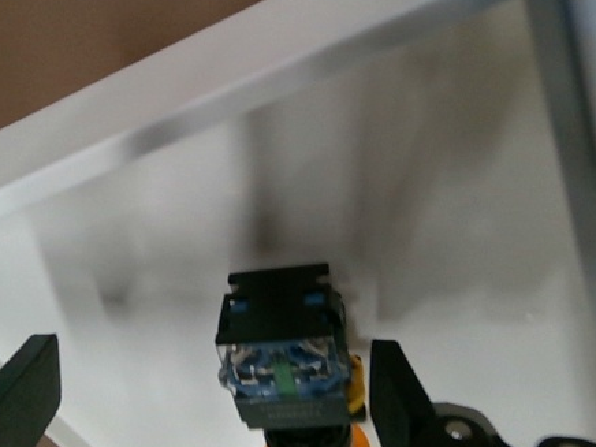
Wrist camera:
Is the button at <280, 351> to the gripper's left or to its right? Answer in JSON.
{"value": "right"}
